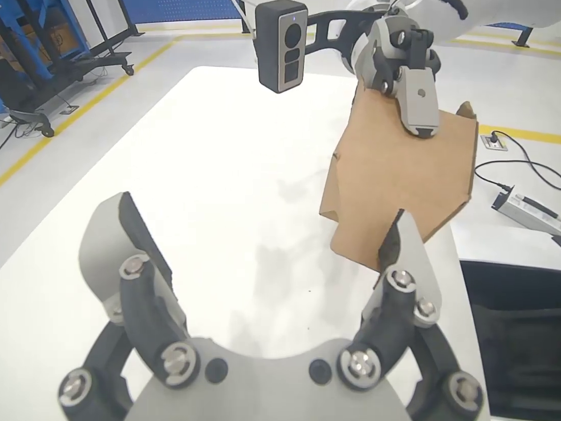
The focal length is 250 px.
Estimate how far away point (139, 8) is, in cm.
284.2
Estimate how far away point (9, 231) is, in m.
1.12
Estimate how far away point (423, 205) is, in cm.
14.1
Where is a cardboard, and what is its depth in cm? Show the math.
Position in the image: (381, 170)
Edge pixels: (329, 168), (470, 195)
Size in the image = √((470 − 329)² + (195 − 168)²) = 144 px
Actual size ≈ 8.1 cm
Depth = focal length × actual size / size in the image = 250 × 8.1 / 144 = 14.1 cm
